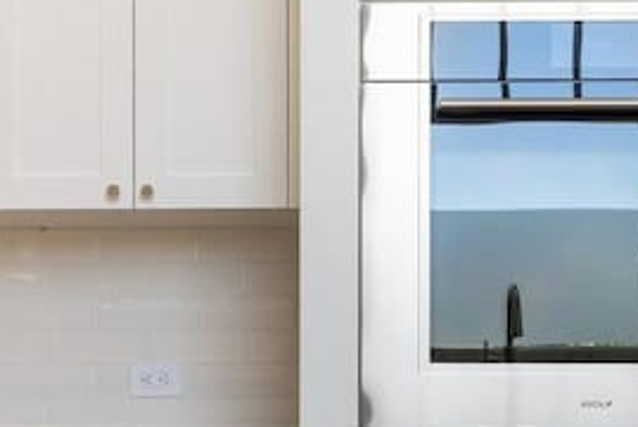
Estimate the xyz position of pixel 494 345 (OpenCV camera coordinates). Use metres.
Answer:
(0.30, 0.23, 1.95)

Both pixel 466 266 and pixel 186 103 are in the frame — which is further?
pixel 186 103

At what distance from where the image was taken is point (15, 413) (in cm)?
270

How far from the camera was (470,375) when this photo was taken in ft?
6.34

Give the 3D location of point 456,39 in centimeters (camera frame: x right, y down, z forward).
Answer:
(23, -29, 199)

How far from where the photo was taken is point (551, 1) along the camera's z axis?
2.00 metres

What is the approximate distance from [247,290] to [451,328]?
84 centimetres

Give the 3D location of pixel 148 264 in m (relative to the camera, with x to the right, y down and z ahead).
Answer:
(-0.40, 0.12, 2.72)

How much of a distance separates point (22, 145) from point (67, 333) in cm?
55

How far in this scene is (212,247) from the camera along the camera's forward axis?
2709mm

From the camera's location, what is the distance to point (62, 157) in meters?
2.36

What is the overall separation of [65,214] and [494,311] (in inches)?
39.1

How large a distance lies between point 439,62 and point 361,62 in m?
0.13

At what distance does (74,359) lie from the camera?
8.87ft

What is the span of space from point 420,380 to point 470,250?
0.24 m

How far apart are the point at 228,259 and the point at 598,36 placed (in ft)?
3.53

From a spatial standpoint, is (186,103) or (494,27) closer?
(494,27)

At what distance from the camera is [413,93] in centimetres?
198

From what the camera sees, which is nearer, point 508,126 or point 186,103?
point 508,126

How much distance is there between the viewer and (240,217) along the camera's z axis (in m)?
2.51

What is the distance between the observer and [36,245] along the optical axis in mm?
2730
